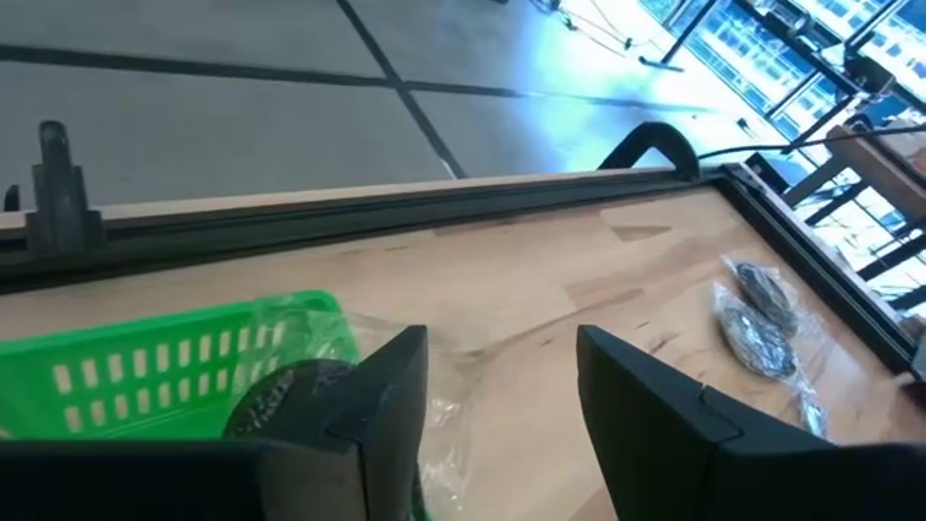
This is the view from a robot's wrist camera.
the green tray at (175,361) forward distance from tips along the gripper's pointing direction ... 5.7 cm
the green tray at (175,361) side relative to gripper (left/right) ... Left
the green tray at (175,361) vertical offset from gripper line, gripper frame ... Down 3.9 cm
